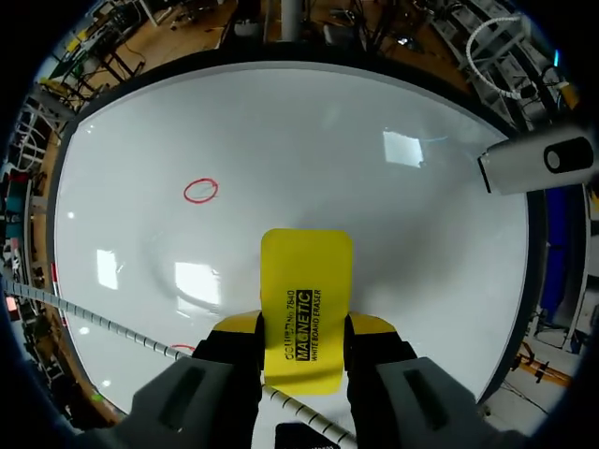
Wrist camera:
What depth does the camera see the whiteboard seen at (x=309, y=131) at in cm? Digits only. 15.9
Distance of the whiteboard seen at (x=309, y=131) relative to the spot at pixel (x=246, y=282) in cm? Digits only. 14.0
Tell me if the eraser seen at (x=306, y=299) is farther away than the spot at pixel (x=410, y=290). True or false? false
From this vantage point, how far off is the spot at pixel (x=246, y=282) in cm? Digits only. 15.2
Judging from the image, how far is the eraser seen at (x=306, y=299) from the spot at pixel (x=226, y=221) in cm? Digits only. 9.8
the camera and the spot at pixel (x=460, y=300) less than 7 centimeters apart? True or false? false
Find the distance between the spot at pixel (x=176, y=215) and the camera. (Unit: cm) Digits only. 15.0
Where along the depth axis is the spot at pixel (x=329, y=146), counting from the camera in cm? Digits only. 16.0
